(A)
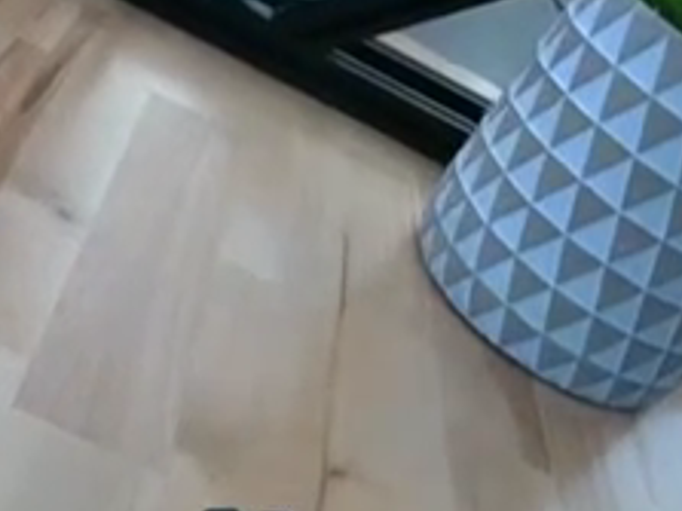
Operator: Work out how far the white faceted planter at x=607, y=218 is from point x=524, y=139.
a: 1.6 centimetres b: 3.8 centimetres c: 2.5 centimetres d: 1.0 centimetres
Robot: b
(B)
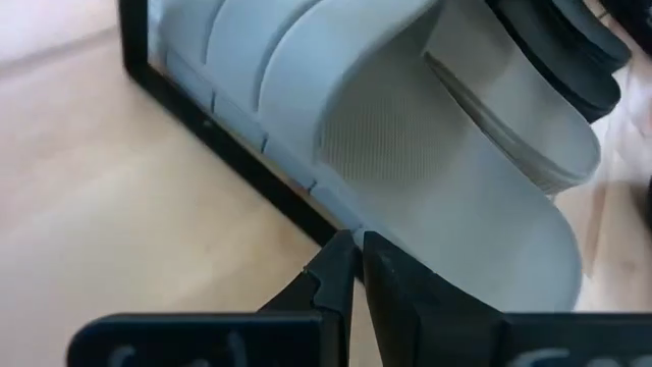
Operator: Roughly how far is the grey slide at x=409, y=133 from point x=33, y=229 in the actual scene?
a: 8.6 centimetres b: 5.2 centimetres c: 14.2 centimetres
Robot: c
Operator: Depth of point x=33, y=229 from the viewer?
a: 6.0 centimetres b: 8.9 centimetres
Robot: b
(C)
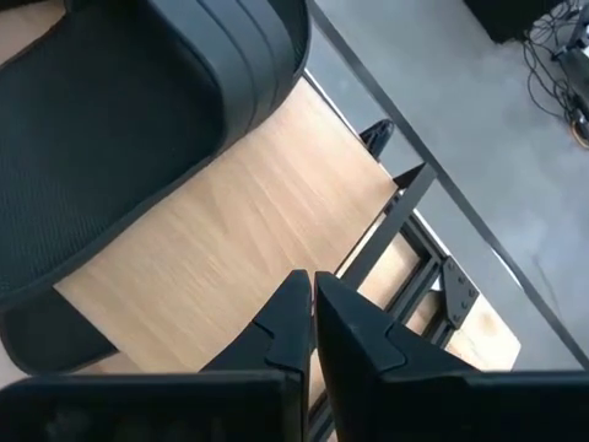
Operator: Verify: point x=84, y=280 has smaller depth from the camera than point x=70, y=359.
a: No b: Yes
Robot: b
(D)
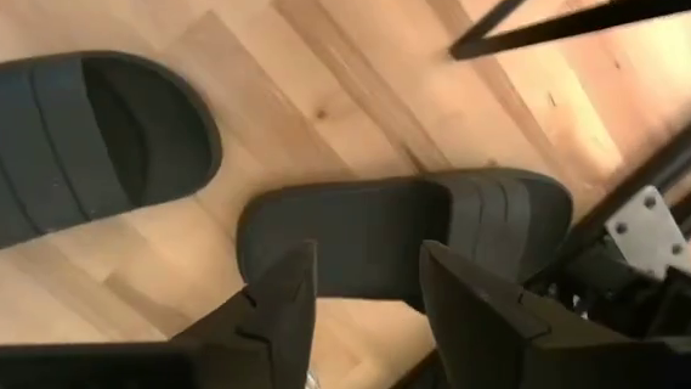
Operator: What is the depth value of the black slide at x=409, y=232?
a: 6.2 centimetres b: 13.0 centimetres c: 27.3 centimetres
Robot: c
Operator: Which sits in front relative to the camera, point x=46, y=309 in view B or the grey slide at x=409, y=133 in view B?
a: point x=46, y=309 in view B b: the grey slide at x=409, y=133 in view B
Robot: a
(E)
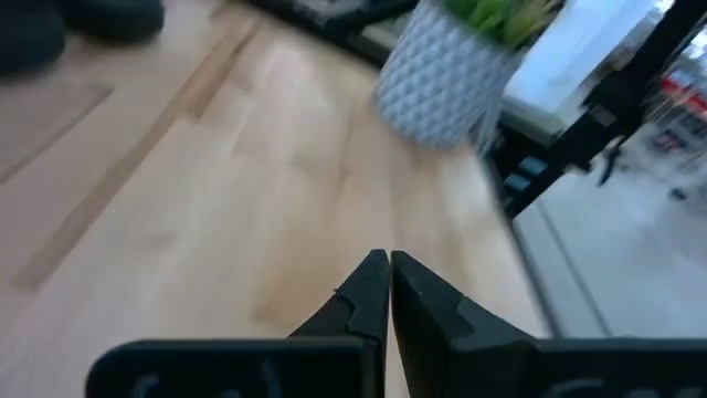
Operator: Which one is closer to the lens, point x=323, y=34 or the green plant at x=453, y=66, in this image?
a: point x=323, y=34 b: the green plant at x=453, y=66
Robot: b
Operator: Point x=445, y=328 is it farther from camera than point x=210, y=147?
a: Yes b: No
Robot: b
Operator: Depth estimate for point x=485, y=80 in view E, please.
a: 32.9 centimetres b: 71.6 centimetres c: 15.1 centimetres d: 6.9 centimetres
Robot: a
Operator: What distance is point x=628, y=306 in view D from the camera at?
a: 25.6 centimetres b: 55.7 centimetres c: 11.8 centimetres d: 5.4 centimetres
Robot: a
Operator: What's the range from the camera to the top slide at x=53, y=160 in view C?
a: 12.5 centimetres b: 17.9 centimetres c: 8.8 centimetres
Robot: b
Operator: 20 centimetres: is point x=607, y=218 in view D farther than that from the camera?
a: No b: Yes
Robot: b
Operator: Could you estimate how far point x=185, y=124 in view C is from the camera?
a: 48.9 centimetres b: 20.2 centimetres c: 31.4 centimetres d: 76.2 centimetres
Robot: b
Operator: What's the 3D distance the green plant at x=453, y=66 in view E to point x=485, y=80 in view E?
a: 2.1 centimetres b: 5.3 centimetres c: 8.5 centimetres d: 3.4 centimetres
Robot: d
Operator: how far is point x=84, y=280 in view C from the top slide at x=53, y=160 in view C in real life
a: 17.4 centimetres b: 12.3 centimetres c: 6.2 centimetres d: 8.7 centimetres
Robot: c
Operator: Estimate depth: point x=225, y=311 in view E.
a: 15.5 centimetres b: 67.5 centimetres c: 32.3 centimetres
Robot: a
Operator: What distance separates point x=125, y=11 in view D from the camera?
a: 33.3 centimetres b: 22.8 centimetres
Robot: b
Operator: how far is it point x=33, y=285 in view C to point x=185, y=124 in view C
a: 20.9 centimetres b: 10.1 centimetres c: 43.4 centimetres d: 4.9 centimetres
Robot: b
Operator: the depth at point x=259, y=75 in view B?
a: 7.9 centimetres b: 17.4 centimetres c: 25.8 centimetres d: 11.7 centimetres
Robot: d
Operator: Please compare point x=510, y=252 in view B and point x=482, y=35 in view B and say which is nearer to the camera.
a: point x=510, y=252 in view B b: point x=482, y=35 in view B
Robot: a
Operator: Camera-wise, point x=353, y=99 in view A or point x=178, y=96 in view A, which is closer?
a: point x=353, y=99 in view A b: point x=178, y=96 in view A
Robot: b
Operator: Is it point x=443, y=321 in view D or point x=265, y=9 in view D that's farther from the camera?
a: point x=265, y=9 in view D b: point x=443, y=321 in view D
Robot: a
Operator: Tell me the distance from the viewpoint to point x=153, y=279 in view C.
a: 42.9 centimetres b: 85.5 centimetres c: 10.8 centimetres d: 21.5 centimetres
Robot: d
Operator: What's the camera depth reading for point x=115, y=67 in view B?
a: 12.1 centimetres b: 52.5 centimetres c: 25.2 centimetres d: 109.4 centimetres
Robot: a
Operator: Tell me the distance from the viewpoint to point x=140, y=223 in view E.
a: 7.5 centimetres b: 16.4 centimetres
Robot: b
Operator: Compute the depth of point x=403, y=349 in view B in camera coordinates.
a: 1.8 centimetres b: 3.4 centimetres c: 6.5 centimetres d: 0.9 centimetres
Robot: c
